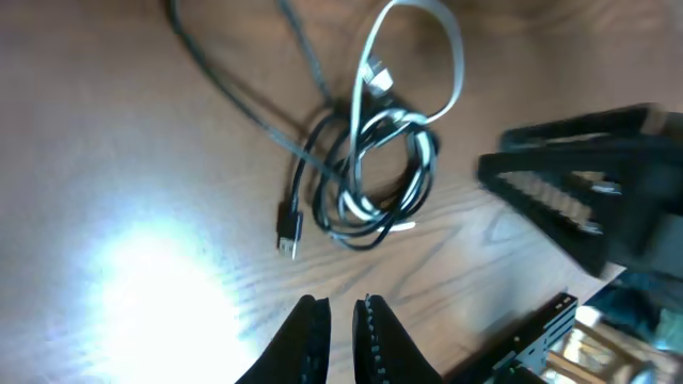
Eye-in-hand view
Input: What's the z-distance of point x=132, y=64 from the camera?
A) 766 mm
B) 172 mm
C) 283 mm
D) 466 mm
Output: B
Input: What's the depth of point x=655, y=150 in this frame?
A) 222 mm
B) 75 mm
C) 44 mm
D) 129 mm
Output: D
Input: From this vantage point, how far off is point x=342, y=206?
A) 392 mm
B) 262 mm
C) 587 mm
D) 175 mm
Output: B
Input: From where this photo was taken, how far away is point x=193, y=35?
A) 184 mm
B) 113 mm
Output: A
